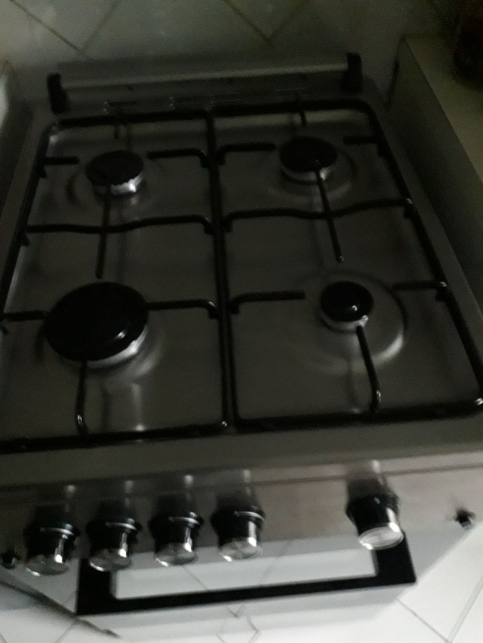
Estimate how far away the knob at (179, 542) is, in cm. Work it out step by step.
Edges: (176, 514), (176, 565)
Actual span ≈ 4.5 cm
Apparent span = 565 - 514 = 51 px
Focal length ≈ 500 px
Depth = focal length * actual span / apparent span = 500 * 4.5 / 51 = 44.1 cm
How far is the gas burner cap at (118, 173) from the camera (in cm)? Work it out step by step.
Edges: (85, 172), (143, 172)
Actual span ≈ 7.2 cm
Apparent span = 143 - 85 = 58 px
Depth = focal length * actual span / apparent span = 500 * 7.2 / 58 = 62.1 cm
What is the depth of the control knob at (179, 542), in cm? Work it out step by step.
Edges: (175, 514), (175, 566)
Actual span ≈ 4.6 cm
Apparent span = 566 - 514 = 52 px
Depth = focal length * actual span / apparent span = 500 * 4.6 / 52 = 44.2 cm
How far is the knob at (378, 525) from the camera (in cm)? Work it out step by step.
Edges: (346, 513), (398, 513)
Actual span ≈ 4.7 cm
Apparent span = 398 - 346 = 52 px
Depth = focal length * actual span / apparent span = 500 * 4.7 / 52 = 45.2 cm
